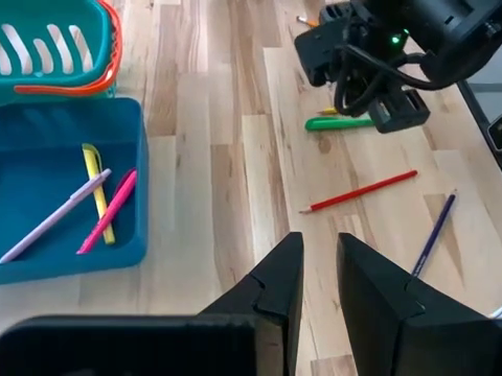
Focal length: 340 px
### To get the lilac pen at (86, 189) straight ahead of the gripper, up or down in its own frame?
down

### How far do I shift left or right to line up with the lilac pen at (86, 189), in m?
left by 0.243 m

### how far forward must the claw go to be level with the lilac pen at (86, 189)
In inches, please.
approximately 10.1 in

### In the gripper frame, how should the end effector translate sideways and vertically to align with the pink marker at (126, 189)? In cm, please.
left by 20.7 cm, down by 7.7 cm

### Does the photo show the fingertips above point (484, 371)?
yes

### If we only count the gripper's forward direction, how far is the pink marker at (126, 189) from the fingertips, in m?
approximately 0.272 m

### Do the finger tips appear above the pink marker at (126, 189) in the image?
no

